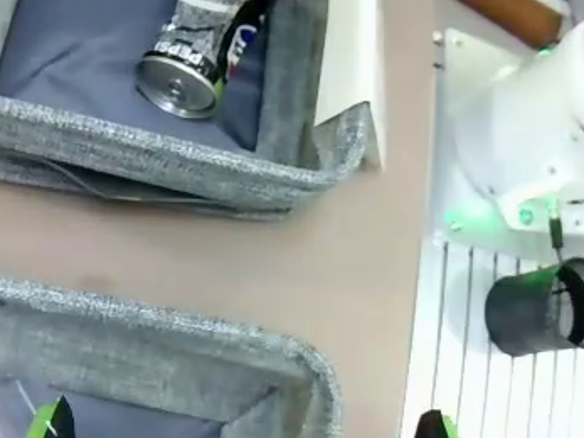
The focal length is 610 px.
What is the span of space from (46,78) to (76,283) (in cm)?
11.0

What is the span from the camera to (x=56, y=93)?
0.953ft

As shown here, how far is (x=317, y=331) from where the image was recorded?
29.8 cm

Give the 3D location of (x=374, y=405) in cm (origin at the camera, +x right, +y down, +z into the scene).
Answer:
(4.4, 9.3, 29.8)

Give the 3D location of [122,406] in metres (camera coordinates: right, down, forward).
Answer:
(-0.076, 0.085, 0.258)

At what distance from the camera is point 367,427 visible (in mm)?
293

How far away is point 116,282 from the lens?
27.4 cm

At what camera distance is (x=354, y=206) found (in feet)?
1.064

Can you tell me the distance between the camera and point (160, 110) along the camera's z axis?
0.996 feet

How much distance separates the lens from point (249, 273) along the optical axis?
295 mm

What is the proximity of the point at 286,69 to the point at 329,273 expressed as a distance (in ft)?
0.358

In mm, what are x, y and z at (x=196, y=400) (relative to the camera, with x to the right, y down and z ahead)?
(-41, 78, 253)

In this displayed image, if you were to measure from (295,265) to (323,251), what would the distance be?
0.058ft

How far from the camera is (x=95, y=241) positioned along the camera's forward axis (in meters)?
0.277

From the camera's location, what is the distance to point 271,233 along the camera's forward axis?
30.5 cm
